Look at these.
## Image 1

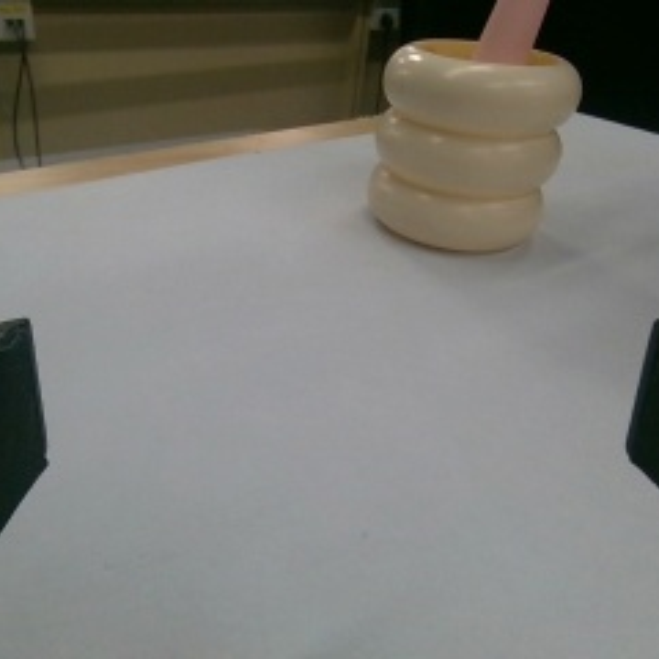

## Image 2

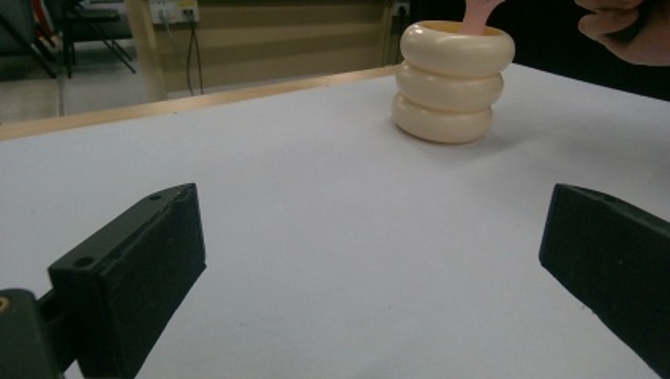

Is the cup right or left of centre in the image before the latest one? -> right
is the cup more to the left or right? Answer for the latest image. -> right
